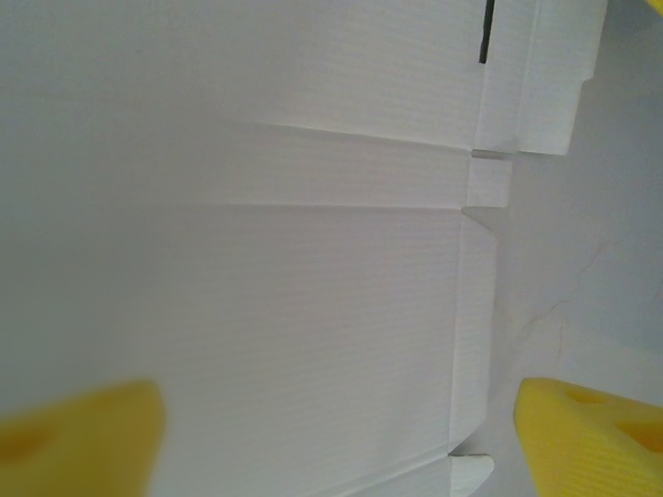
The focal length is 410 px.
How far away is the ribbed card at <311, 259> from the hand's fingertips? 0.079 meters
